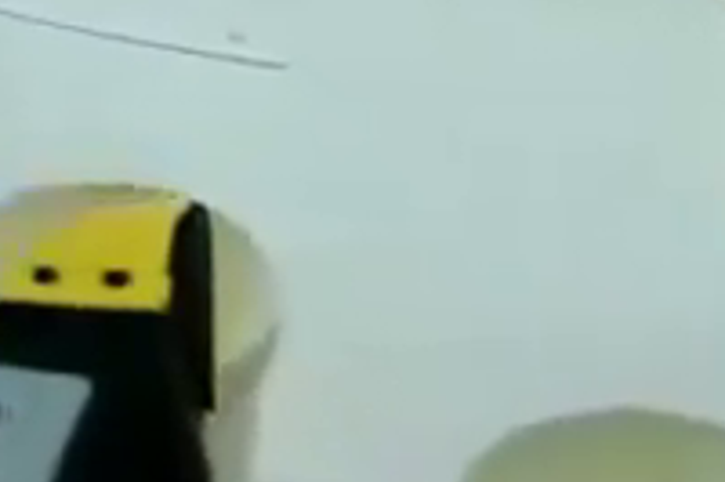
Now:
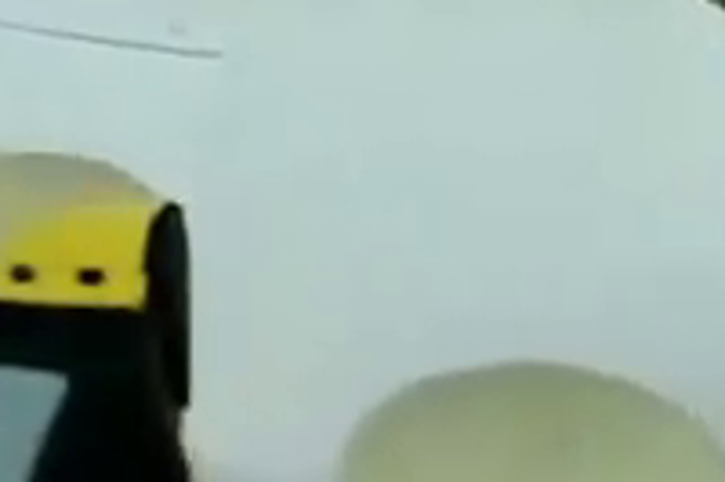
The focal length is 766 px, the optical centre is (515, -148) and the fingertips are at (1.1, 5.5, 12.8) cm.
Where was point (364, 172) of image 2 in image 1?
[423, 190]
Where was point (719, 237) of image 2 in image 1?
out of view
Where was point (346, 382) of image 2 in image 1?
[413, 404]
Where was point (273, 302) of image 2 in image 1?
[336, 322]
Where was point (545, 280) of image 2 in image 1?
[603, 308]
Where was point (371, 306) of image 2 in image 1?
[435, 328]
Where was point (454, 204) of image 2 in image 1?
[513, 227]
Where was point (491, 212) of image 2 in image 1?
[548, 236]
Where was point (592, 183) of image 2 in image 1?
[648, 210]
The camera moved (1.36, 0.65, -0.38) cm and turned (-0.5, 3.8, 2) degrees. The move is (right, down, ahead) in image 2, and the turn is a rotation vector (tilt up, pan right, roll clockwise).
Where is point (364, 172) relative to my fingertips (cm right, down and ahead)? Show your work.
Same point in image 1: (423, 190)
Lens distortion: too large to triangulate
Depth ≈ 35.0 cm
Right of the camera ≈ -7.5 cm
Down from the camera ≈ 15.8 cm
From the fingertips = (right, down, depth) − fingertips = (-7.5, 15.8, 35.0) − (1.1, 5.5, 12.8) = (-8.6, 10.3, 22.2) cm
Between the fingers? no
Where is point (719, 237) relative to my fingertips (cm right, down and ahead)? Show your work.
Same point in image 1: out of view, so can't triangulate
Depth ≈ 31.5 cm
Right of the camera ≈ 9.5 cm
Down from the camera ≈ 17.9 cm
From the fingertips = (right, down, depth) − fingertips = (9.5, 17.9, 31.5) − (1.1, 5.5, 12.8) = (8.4, 12.4, 18.7) cm
Between the fingers? no
